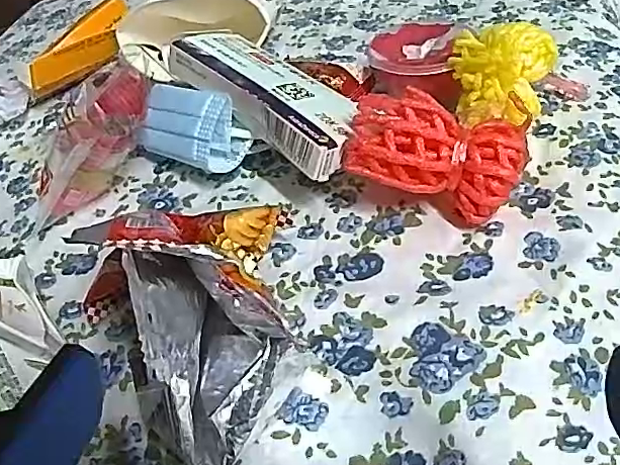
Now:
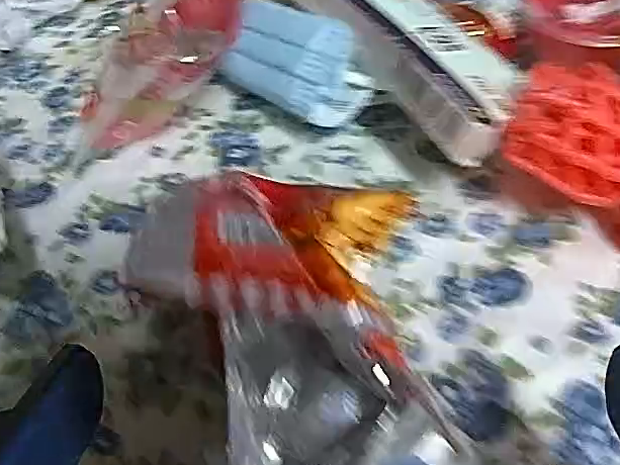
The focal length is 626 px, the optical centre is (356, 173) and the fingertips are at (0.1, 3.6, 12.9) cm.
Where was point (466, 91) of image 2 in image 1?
[314, 125]
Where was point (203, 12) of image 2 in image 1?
[121, 101]
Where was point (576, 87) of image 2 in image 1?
[393, 106]
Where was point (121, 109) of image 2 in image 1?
[67, 182]
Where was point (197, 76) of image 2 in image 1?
[121, 149]
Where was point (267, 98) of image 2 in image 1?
[176, 159]
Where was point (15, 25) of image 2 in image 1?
out of view
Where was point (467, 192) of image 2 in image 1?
[334, 204]
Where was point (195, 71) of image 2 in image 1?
[118, 145]
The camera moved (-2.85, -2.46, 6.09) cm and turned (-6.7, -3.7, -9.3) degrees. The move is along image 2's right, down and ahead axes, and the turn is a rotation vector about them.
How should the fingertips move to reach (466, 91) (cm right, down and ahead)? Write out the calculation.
In image 1: (314, 125)
Lens distortion: small
With the camera's turn undone = (314, 125) rotated by (6.7, 3.7, 9.3) degrees = (368, 48)
Disparity in x = 368 - 466 = -98 px
Pixels from centre = 368 - 356 = 12 px
Depth = (focal length × move right - pixels from centre × move ahead) / disparity = (626 × (-2.85) - 12 × 6.09) / (-98) = (-1784.1 - 73.08) / (-98) = -1857.18 / (-98) = 19.0 cm
Right of the camera = (x - centre x) × depth / focal length = (466 - 356) × 19.0 / 626 = 3.3 cm
Down from the camera = (y - centre y) × depth / focal length = (91 - 173) × 19.0 / 626 = -2.5 cm
From the fingertips = (right, down, depth) - fingertips = (3.3, -2.5, 19.0) - (0.1, 3.6, 12.9) = (3.2, -6.1, 6.1) cm
Would the fingertips close on that exact spot? no
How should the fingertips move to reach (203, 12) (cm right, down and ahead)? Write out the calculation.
In image 1: (121, 101)
Lens distortion: too large to triangulate
Depth ≈ 23.4 cm
Right of the camera ≈ -6.0 cm
Down from the camera ≈ -6.3 cm
From the fingertips = (right, down, depth) - fingertips = (-6.0, -6.3, 23.4) - (0.1, 3.6, 12.9) = (-6.1, -9.9, 10.5) cm
Would the fingertips close on that exact spot? no
